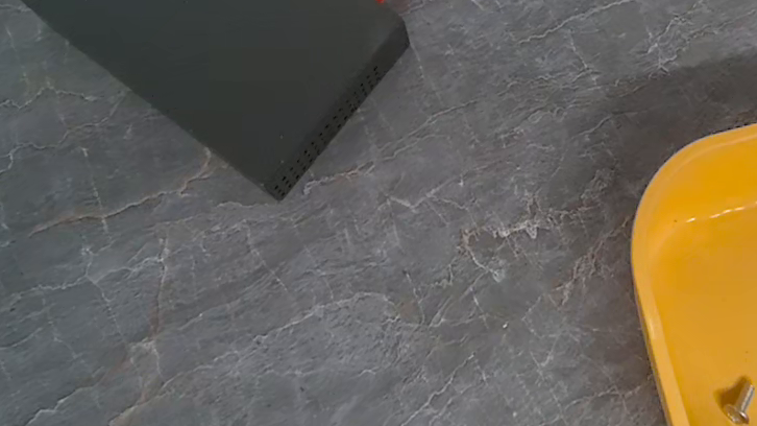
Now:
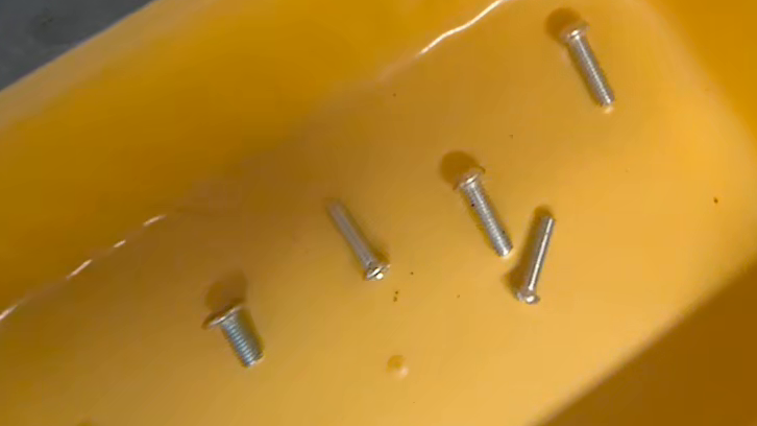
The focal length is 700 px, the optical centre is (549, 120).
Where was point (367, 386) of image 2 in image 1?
out of view
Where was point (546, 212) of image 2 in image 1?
out of view
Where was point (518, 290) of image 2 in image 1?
out of view
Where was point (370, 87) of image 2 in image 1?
out of view
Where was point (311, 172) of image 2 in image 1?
out of view
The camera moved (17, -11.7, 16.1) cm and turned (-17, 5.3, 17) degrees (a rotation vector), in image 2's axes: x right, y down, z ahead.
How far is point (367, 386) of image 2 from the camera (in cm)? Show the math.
Same point in image 1: out of view, so can't triangulate
Estimated depth ≈ 18.5 cm
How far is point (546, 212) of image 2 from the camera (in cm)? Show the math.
Same point in image 1: out of view, so can't triangulate
Estimated depth ≈ 19.4 cm
